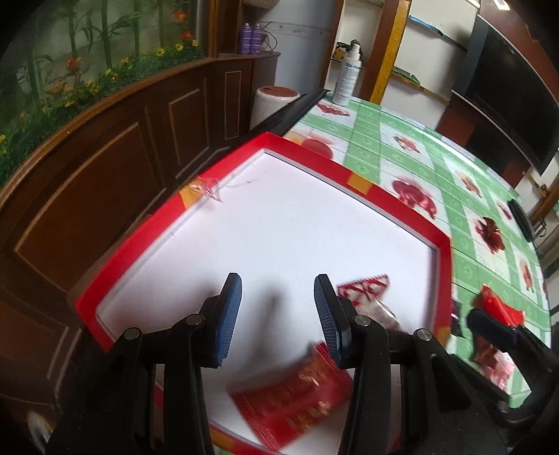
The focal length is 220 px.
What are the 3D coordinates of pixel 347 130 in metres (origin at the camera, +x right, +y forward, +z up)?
(0.133, 0.365, 0.188)

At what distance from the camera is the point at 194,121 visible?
3.304ft

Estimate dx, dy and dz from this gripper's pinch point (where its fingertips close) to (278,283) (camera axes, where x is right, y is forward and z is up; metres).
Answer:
(0.002, 0.032, -0.007)

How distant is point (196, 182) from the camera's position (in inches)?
6.77

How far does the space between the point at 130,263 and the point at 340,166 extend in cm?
22.5

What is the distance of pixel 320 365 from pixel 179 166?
1.17 m

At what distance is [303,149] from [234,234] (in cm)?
12.8

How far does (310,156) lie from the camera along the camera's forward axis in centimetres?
23.6

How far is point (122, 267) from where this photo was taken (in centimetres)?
13.1

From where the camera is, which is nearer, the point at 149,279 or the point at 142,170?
the point at 149,279

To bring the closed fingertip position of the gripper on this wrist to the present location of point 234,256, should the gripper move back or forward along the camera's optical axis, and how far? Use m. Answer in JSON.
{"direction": "forward", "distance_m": 0.039}

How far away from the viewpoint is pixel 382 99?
1171mm

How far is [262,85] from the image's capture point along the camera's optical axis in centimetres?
125.7

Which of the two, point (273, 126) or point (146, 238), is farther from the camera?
point (273, 126)

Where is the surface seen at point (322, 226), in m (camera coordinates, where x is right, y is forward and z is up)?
(0.044, 0.203, 0.002)

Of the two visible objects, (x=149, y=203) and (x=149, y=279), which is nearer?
(x=149, y=279)

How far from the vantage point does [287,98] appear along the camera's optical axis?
3.363ft

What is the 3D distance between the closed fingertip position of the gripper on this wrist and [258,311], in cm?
3.2

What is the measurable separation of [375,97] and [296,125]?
123.6cm

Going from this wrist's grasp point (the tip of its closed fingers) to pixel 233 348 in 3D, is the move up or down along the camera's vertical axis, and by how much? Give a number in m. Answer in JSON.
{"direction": "down", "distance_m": 0.046}

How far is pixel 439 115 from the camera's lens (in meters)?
1.06

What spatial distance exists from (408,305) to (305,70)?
5.346 ft

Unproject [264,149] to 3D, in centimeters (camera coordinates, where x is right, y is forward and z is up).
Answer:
(-1.5, 25.3, 9.8)

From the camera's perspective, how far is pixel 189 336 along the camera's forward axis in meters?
0.07

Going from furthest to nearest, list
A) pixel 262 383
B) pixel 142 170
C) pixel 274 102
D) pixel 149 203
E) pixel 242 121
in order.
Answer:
pixel 242 121 > pixel 274 102 > pixel 149 203 > pixel 142 170 > pixel 262 383

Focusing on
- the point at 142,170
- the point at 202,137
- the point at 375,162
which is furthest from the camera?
the point at 202,137

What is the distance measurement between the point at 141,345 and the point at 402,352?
0.325 feet
